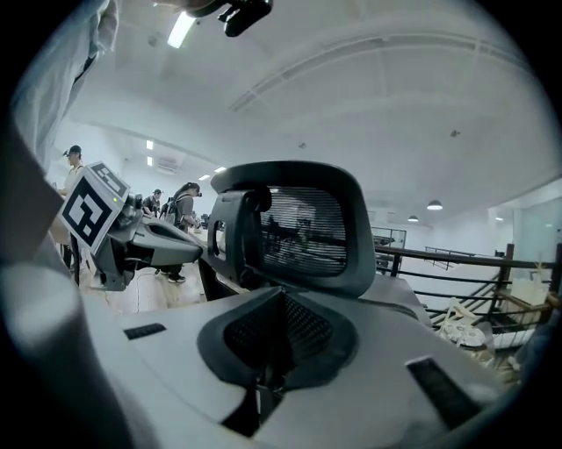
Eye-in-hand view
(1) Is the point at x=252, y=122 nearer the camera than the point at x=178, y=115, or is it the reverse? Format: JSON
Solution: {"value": "point at x=178, y=115"}
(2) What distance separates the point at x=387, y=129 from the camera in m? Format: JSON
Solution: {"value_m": 1.87}
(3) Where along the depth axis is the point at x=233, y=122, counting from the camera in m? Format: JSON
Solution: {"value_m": 2.21}
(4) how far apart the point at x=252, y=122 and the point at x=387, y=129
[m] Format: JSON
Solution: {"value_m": 2.81}
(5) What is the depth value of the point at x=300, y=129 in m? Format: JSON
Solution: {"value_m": 2.47}
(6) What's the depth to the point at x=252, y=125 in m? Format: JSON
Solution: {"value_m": 2.55}
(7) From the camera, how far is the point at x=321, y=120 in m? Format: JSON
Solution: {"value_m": 2.18}
